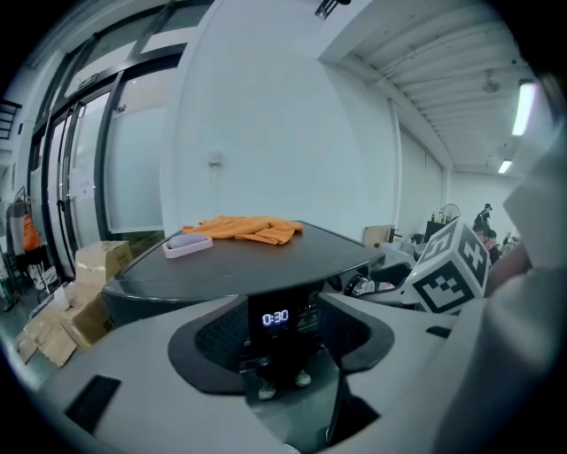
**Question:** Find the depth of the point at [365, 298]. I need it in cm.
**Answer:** Approximately 19 cm

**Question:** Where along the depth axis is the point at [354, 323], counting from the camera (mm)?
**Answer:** Approximately 63 mm

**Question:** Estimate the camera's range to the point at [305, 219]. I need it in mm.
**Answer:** Approximately 1045 mm

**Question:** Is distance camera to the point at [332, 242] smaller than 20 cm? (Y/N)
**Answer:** N

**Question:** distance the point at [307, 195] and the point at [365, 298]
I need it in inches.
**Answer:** Approximately 35 in

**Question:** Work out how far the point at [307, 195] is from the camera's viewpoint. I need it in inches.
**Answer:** Approximately 40 in

